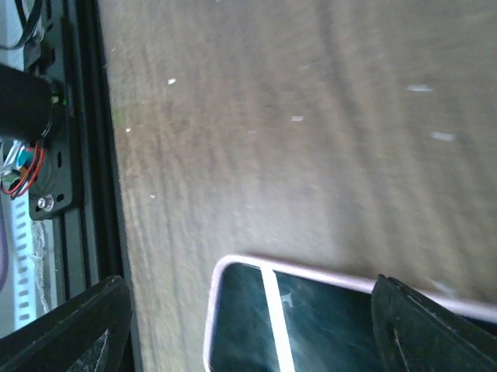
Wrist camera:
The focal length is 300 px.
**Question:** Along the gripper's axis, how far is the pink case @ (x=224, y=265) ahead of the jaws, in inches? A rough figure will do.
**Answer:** 3 in

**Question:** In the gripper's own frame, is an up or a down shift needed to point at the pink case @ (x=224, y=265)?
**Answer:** down

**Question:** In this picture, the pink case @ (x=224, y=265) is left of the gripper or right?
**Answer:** left

